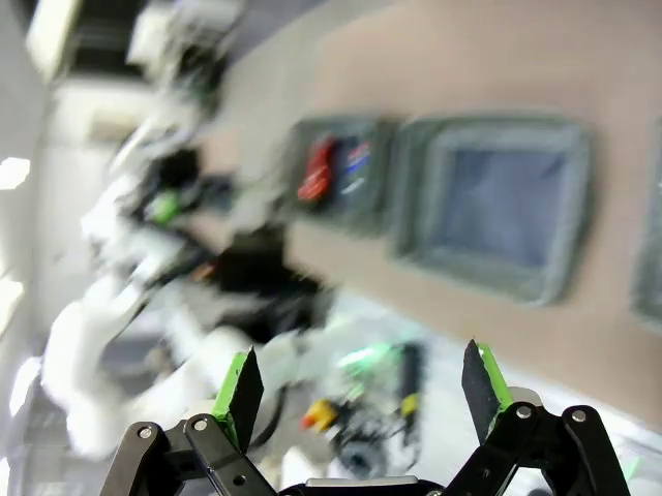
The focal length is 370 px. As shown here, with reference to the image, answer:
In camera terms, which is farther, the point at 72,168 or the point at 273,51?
the point at 72,168

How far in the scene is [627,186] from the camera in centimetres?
34.1

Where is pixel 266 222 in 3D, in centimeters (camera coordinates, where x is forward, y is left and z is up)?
(281.9, 46.6, 26.1)

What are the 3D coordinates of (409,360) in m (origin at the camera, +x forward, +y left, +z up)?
(0.807, -0.178, -0.227)

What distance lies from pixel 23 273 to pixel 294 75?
4.233 metres

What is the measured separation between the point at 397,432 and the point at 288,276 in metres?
1.404

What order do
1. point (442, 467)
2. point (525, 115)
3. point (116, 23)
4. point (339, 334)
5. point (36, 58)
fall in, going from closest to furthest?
point (525, 115)
point (442, 467)
point (339, 334)
point (36, 58)
point (116, 23)

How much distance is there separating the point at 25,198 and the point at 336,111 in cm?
505.3

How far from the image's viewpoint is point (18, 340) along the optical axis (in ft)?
11.377

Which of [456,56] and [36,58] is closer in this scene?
[456,56]

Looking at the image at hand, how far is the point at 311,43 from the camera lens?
2.805 meters

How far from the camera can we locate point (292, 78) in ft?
10.101

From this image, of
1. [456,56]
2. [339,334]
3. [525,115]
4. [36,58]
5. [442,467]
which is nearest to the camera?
[525,115]

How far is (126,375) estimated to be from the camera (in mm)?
4392

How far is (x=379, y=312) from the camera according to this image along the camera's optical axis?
3.069 ft

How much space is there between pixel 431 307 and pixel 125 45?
6.566 meters

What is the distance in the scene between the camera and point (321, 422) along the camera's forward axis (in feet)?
3.403

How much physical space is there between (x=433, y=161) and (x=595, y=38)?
1.070 ft

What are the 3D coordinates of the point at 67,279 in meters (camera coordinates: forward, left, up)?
(5.112, 4.199, -0.356)

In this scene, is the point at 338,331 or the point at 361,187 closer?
the point at 361,187

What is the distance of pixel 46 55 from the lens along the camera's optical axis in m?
3.620

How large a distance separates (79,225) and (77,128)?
61.49 inches

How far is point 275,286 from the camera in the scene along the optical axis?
212.1cm
